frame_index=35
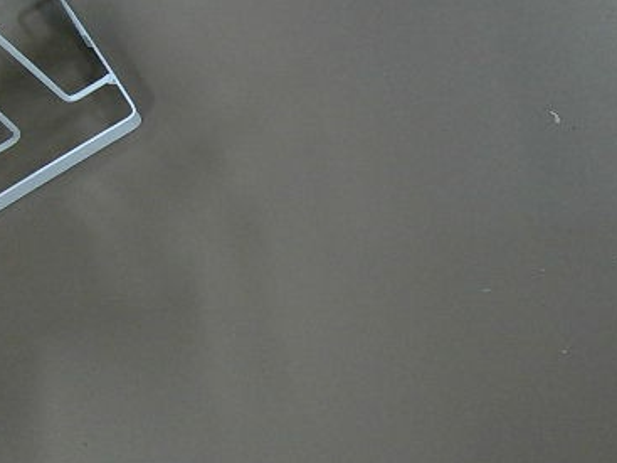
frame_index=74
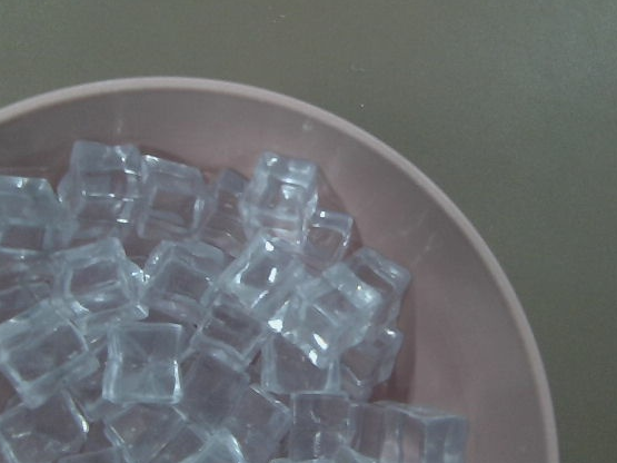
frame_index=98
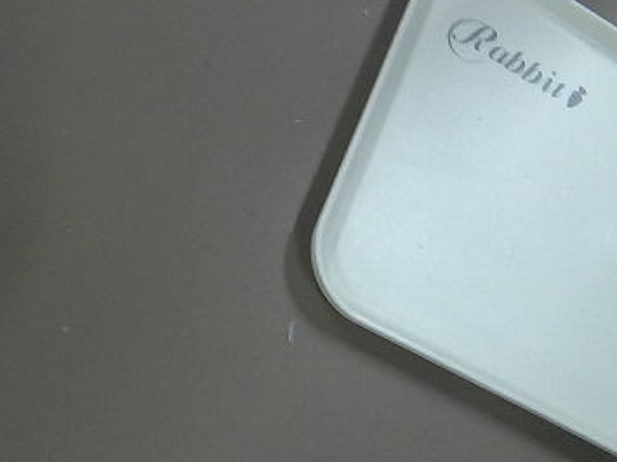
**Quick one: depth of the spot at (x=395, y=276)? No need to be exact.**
38 cm

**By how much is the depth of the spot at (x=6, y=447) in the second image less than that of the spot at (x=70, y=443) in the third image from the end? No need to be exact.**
23 cm

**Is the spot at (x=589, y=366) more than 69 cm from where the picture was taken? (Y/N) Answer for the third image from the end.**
N

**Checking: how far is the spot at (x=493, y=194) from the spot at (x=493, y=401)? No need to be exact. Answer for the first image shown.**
11 cm

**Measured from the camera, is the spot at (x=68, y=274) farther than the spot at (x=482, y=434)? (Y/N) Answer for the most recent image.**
N

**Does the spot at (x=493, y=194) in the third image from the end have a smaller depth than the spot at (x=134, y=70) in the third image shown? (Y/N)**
N

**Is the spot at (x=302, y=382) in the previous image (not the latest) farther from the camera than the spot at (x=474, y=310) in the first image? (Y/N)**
N

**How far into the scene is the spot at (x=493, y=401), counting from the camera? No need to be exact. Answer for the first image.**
39 cm

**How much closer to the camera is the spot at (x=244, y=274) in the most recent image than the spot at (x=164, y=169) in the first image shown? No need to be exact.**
7 cm

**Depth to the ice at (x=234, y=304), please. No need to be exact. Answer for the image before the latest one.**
17 cm

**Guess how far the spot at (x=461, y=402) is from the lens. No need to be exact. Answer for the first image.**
39 cm

